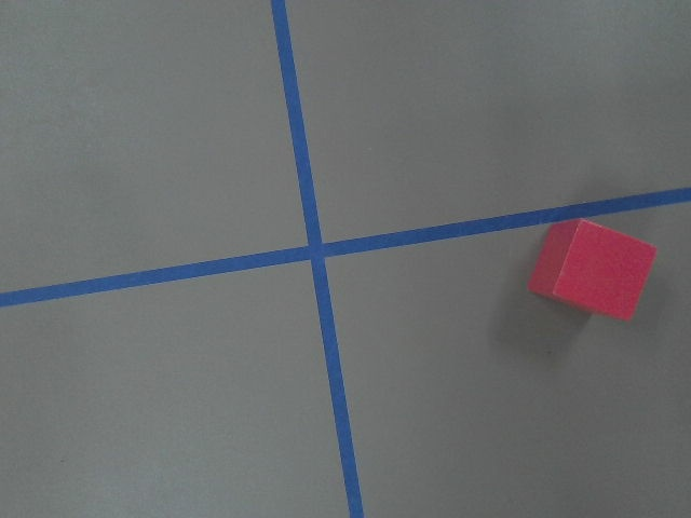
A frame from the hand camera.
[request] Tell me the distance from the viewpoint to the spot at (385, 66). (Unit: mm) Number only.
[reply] 354
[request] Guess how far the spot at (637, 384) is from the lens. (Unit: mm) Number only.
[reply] 353
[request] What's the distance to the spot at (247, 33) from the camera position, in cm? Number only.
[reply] 35.7
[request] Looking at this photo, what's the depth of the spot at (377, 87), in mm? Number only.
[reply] 355
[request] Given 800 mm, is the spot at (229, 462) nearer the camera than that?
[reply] yep
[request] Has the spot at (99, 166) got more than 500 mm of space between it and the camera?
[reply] nope
